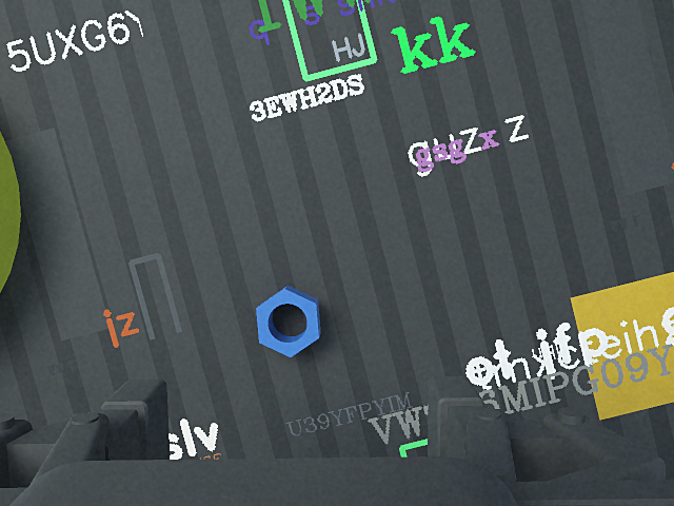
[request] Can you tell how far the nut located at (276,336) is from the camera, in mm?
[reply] Maybe 197 mm.
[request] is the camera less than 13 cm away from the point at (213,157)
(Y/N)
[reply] N
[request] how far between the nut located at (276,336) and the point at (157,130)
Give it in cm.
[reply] ~7.9 cm
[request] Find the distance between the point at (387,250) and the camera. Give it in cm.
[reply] 20.1 cm or so.
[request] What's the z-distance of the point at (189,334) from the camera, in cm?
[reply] The depth is 20.5 cm.
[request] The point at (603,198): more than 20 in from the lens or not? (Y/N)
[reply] N
